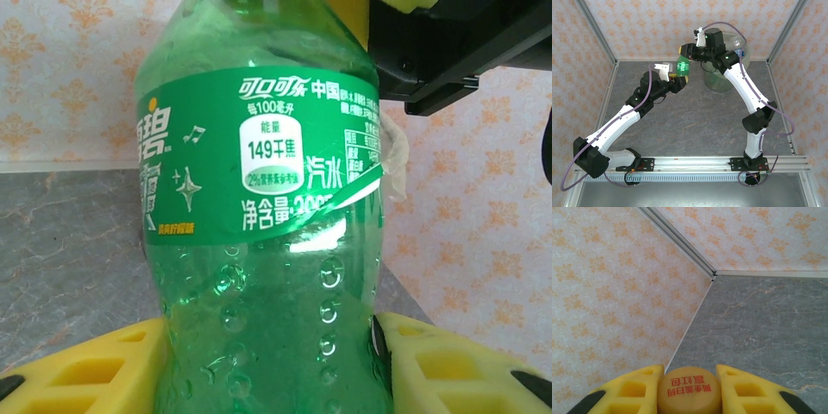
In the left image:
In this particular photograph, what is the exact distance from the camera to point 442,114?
0.672 m

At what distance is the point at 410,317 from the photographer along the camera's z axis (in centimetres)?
64.3

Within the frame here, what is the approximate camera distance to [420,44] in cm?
11.2

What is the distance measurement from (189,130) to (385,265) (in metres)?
0.724

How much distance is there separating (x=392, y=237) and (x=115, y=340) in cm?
77.0

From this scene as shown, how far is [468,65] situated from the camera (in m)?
0.097

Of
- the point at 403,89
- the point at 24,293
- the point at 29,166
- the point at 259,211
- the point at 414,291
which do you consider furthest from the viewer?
the point at 414,291

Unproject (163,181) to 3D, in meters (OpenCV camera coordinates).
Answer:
(-0.021, -0.005, 0.066)

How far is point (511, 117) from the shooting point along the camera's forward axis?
23.17 inches

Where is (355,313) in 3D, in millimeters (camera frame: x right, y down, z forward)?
(17, 21, 67)

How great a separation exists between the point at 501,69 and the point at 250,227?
2.345ft

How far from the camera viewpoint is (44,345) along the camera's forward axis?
339mm

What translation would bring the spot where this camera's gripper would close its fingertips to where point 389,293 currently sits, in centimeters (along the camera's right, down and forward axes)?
(22.9, 13.3, 56.7)

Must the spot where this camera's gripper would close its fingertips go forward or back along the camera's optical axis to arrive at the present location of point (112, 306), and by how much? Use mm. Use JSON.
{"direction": "forward", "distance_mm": 304}

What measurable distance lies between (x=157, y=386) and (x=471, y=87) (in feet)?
0.430

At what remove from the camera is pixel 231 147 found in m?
0.061

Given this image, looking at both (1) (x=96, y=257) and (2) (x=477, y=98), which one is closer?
(1) (x=96, y=257)

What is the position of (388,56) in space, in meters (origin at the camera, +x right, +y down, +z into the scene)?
(0.038, -0.049, 0.110)

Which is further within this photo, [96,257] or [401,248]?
[401,248]

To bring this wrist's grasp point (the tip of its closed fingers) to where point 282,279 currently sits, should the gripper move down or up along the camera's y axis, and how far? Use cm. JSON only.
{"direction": "up", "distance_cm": 2.2}

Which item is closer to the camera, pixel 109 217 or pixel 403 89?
pixel 403 89

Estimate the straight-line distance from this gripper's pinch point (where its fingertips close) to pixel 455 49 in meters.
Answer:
0.095

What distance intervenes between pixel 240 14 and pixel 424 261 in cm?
76.0

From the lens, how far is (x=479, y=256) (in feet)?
2.134

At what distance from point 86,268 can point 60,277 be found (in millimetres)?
30

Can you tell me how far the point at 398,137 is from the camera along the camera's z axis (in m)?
0.380

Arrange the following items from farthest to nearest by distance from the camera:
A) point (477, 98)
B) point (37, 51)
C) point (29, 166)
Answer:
point (477, 98) > point (29, 166) > point (37, 51)
